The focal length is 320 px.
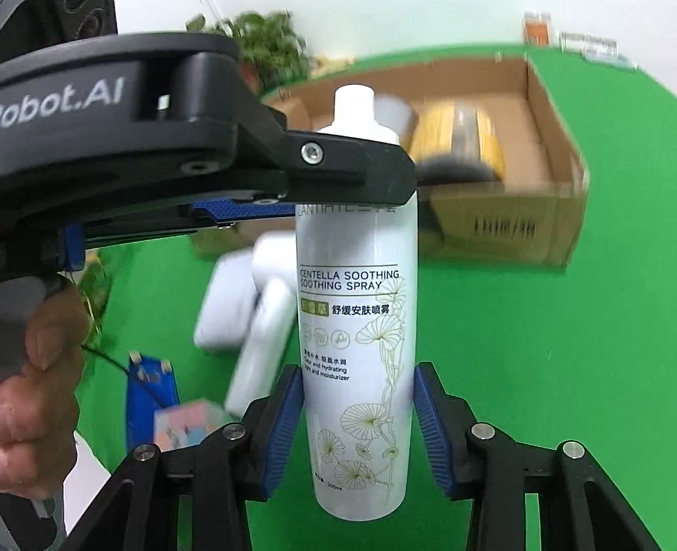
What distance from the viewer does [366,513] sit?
10.9 cm

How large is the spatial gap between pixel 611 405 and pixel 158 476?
24.1cm

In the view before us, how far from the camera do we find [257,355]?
9.41 inches

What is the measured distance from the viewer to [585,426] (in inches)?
5.44

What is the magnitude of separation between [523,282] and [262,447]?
22.6cm

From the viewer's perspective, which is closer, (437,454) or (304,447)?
(437,454)

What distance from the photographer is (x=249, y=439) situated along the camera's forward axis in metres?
0.078

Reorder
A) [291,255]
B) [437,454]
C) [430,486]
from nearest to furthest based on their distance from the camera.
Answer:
[437,454], [430,486], [291,255]

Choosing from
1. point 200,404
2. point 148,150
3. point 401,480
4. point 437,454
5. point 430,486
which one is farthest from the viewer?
point 200,404

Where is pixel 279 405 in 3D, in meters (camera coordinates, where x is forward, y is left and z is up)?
(0.094, 0.019, -0.041)

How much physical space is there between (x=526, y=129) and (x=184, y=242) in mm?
519

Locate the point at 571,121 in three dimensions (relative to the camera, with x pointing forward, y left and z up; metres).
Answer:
(0.329, -0.333, 0.231)

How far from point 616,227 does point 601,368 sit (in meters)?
0.146

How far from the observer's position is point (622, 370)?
0.475ft

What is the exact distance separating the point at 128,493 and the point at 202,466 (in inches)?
0.94

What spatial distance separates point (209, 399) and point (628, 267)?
394mm

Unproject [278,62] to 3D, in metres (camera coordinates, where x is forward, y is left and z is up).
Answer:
(0.885, 0.212, 0.720)

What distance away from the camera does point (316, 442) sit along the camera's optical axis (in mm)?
115

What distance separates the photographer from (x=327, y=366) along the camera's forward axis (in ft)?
0.351

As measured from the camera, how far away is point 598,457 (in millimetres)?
121

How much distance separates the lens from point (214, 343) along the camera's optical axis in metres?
0.287

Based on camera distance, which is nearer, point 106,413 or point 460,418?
point 460,418

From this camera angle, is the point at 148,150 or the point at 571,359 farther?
the point at 571,359
